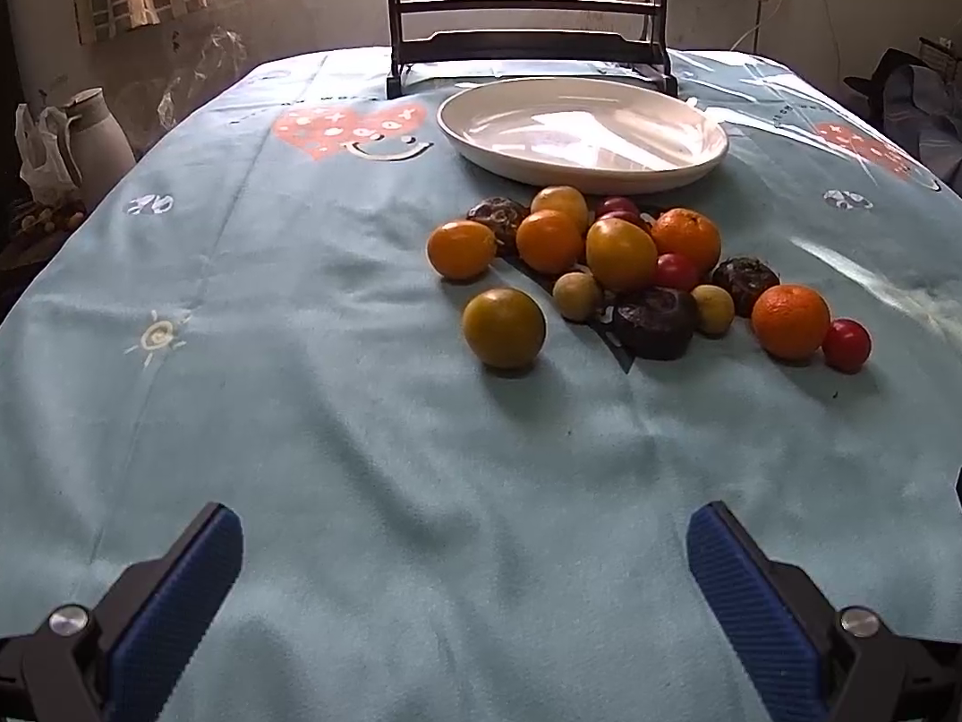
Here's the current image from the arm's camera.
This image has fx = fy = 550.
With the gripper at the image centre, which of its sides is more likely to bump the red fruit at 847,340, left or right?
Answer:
right
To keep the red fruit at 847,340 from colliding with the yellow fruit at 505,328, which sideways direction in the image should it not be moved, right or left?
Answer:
left
